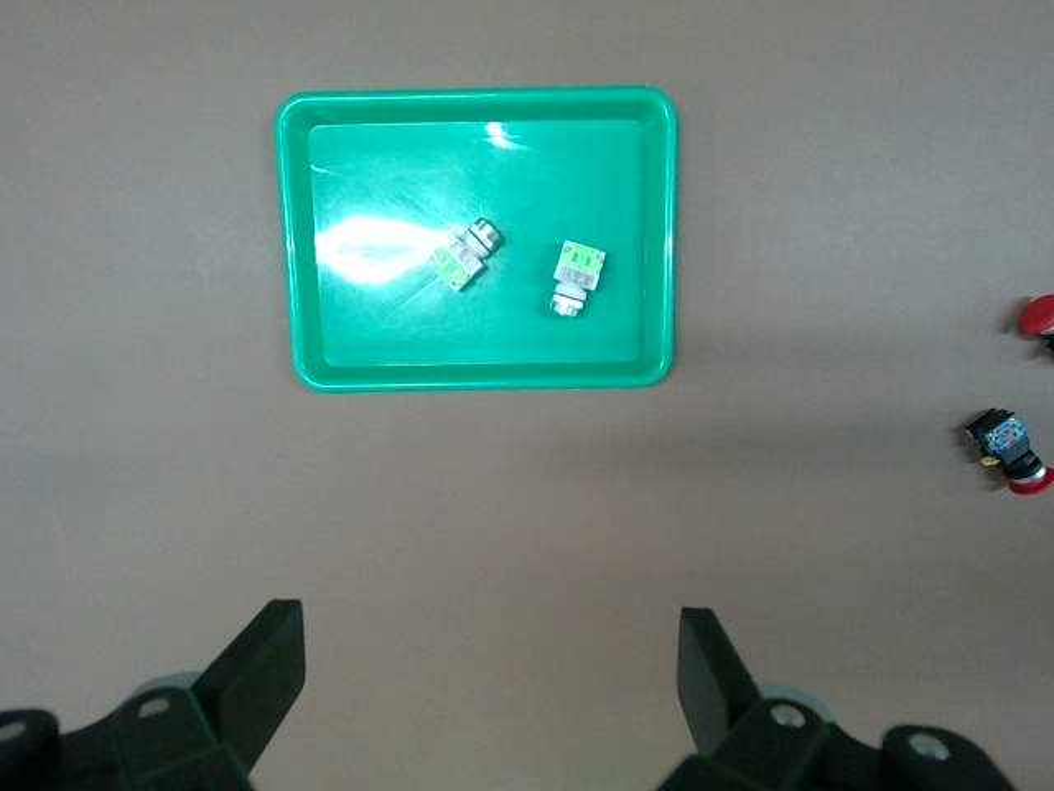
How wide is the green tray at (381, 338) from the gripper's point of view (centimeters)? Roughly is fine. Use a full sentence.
Edge to edge, the green tray at (381, 338) spans 34 centimeters.
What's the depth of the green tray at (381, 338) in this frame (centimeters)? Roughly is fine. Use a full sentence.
Seen from the camera, the green tray at (381, 338) lies at a depth of 59 centimeters.
